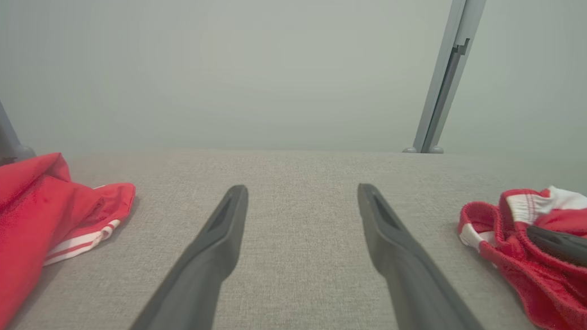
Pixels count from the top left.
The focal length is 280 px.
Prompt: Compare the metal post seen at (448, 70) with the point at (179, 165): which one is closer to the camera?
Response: The point at (179, 165).

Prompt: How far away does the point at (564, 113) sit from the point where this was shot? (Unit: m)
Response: 0.655 m.

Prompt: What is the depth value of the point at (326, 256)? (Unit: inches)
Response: 8.6 in.

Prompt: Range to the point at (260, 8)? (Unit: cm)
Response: 54.3 cm.

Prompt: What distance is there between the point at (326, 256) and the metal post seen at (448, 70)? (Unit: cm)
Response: 59.7 cm.

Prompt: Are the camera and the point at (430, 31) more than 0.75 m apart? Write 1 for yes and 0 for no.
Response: 0

